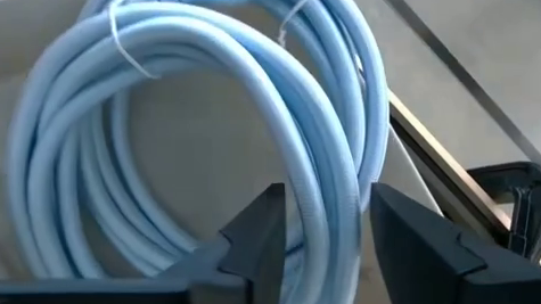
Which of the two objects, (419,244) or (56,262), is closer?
(419,244)

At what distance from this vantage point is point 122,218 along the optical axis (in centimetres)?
14.7

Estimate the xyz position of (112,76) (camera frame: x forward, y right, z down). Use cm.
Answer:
(11.6, -4.8, -2.3)

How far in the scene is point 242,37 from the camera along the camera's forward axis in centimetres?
9.8

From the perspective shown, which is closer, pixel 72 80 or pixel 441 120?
pixel 72 80

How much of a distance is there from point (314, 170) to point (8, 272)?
0.131m

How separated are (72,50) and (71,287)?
0.097m

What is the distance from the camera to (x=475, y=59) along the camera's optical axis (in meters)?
1.579

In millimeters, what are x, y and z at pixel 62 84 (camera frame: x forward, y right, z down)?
(117, -63, -21)

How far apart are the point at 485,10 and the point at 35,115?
2.023 m

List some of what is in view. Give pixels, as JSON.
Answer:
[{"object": "light blue coiled cable", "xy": [166, 85]}]

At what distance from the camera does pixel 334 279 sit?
104 millimetres

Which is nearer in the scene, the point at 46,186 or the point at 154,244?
the point at 46,186

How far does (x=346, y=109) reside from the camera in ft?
0.351

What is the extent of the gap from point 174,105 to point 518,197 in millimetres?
216

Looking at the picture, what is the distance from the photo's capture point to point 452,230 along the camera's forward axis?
0.238 feet

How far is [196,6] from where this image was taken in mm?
104

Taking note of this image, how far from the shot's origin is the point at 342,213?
0.100 m
